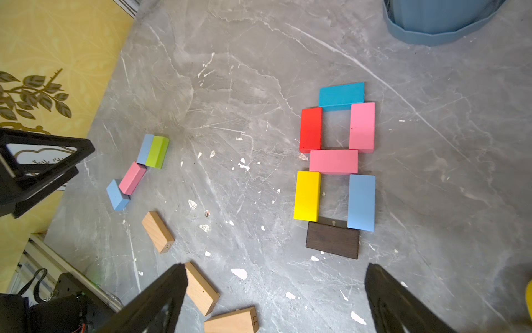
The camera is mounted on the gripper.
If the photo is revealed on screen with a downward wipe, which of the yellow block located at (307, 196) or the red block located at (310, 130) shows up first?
The red block

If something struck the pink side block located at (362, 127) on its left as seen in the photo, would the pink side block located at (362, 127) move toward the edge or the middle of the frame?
The edge

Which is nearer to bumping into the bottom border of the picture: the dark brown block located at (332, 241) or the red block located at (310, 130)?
The dark brown block

